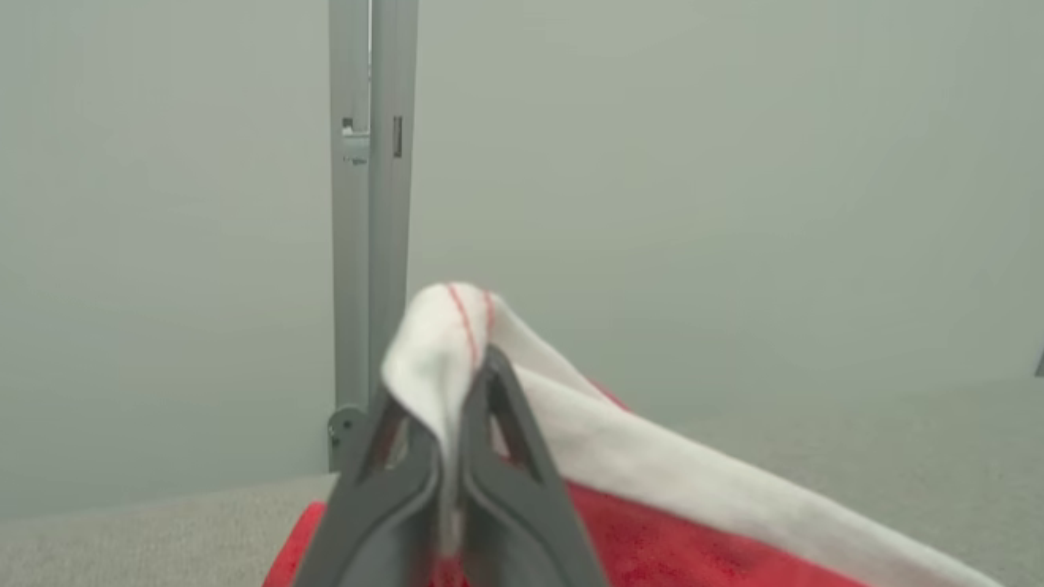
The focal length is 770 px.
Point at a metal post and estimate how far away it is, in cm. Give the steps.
Position in the image: (353, 100)
Edge pixels: (331, 124), (418, 124)
Apparent size = 418 − 331 = 87 px
Physical size ≈ 7.3 cm
Distance = focal length × physical size / apparent size = 770 × 7.3 / 87 = 64.6 cm
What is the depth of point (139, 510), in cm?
37.1
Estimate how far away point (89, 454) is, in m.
0.652
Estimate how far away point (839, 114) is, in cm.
78.8
